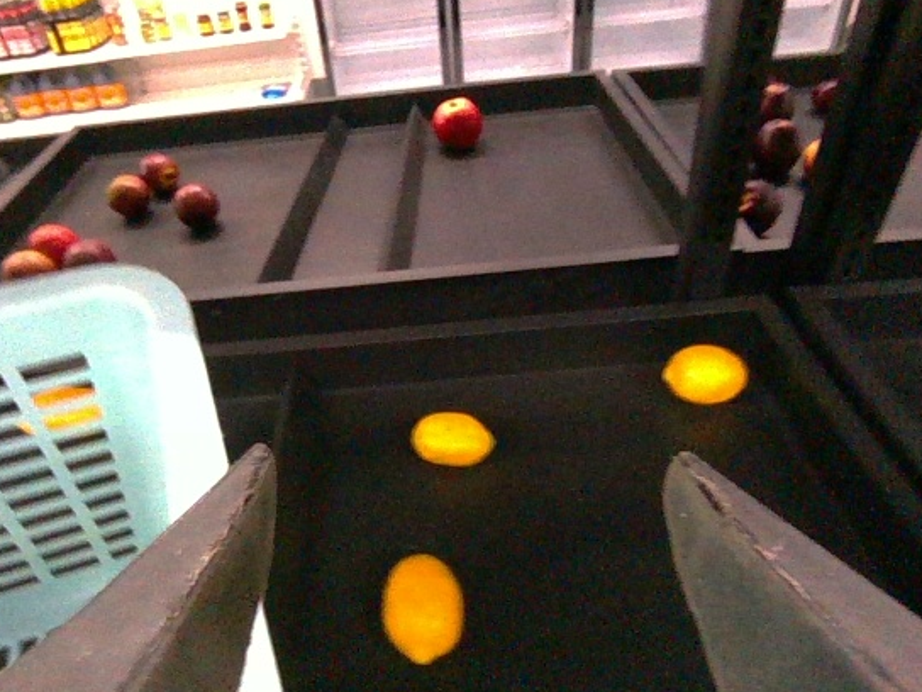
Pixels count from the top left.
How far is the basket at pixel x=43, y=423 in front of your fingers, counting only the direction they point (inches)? roughly 6.3 in
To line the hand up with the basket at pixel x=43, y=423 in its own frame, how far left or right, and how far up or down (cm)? left 17.2 cm, then down 11.9 cm
